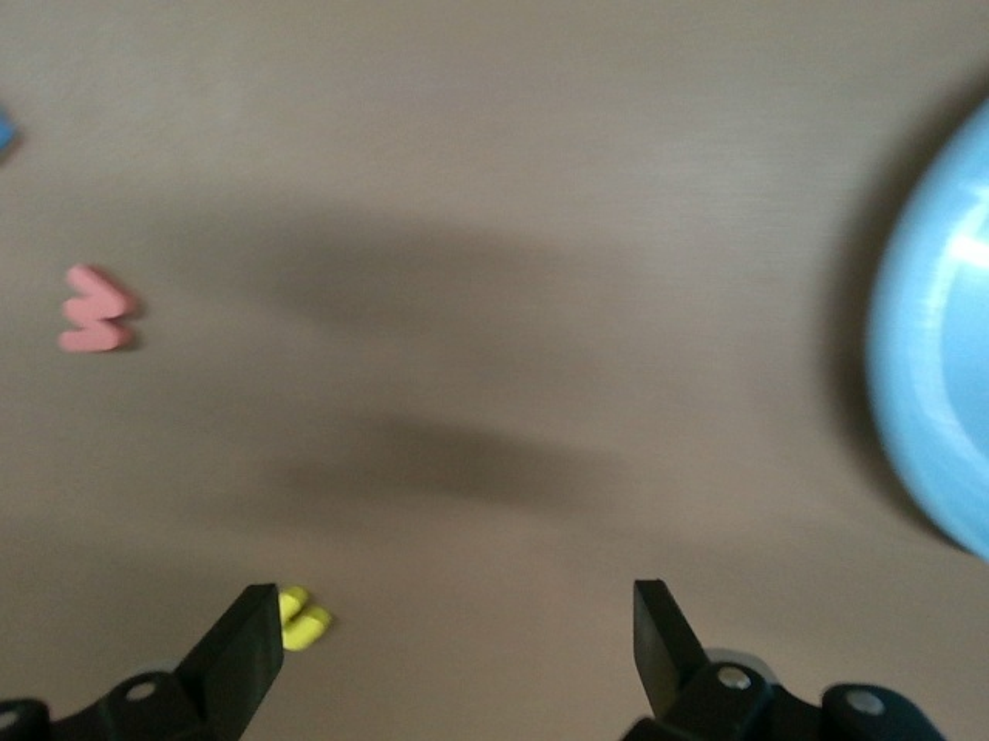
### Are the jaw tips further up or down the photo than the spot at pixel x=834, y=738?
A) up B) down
A) up

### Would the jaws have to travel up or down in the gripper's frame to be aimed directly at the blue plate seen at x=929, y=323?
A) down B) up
B) up

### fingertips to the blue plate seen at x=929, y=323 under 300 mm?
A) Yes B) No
A) Yes

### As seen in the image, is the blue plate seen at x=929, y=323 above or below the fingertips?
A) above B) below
A) above

